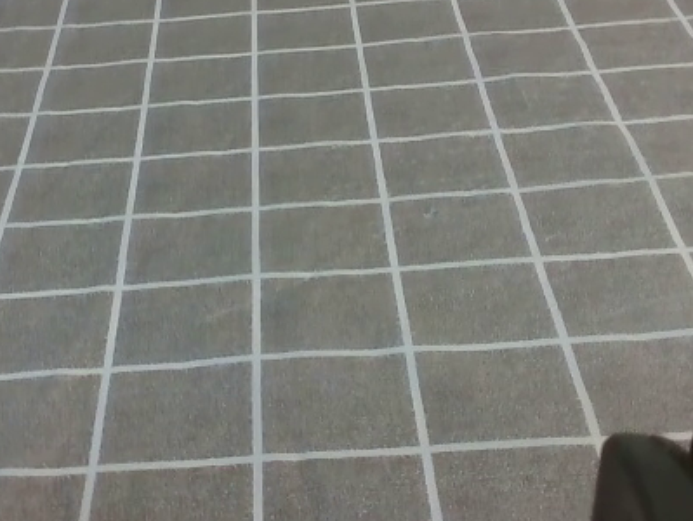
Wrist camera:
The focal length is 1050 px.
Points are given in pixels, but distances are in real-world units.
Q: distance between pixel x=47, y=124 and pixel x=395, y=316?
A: 19.3 cm
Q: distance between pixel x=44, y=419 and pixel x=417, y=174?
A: 17.2 cm
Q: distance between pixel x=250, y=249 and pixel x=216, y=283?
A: 2.1 cm
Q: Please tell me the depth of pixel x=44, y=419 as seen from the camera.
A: 31.8 cm
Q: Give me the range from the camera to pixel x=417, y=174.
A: 40.9 cm
